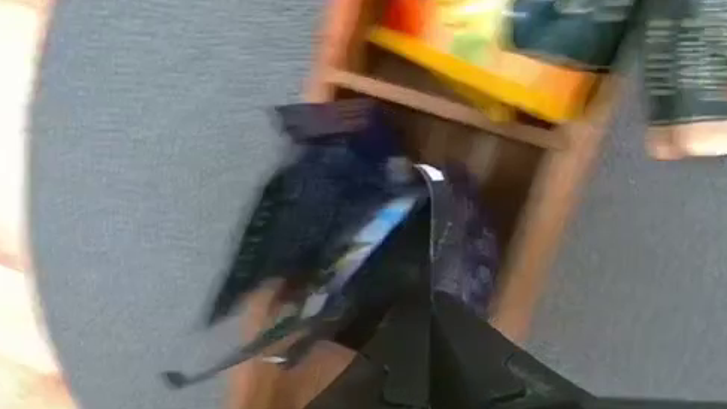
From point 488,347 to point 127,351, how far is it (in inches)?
8.09

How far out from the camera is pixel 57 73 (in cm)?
22.1

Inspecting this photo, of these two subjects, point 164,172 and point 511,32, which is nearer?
point 511,32

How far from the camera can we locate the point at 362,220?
13.3 cm

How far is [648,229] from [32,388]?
11.61 inches

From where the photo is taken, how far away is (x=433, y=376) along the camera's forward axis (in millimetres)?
84

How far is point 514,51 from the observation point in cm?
11.3

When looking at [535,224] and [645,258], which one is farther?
[645,258]

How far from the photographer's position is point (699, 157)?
157mm

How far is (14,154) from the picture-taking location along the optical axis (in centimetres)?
23.4

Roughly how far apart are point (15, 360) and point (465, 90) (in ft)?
0.860

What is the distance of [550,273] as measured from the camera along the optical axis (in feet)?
0.568

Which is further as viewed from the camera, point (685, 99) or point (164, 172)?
point (164, 172)

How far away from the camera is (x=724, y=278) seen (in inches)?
6.21

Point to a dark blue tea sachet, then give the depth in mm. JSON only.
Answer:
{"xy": [315, 242], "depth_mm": 135}

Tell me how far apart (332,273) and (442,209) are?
0.115 ft

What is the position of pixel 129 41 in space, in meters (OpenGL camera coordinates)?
(-0.098, 0.068, -0.209)

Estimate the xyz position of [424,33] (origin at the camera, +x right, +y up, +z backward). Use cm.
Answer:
(1.7, 4.6, -13.4)
